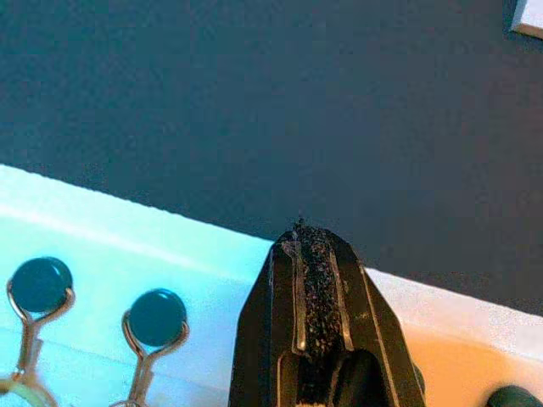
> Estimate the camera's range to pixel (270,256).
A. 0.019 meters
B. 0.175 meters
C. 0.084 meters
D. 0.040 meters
C
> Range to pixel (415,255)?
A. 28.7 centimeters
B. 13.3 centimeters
B
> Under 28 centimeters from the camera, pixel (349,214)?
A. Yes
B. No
A
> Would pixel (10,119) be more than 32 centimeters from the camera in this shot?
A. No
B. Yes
A
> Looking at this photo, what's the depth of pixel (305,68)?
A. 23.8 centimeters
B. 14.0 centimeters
B
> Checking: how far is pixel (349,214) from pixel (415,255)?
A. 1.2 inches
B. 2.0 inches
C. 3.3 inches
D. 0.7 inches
A
